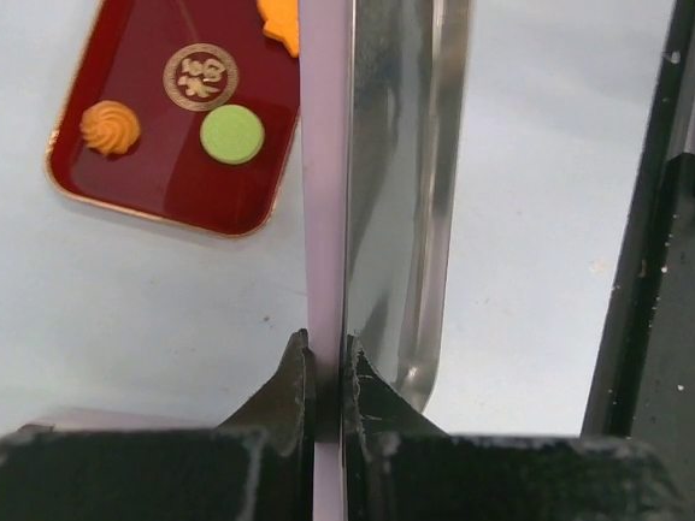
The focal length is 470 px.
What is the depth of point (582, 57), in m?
0.381
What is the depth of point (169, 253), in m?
0.346
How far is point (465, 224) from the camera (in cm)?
35.9
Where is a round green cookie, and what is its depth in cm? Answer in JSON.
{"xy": [230, 131], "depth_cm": 34.7}
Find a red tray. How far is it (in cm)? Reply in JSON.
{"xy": [166, 179], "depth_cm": 34.9}
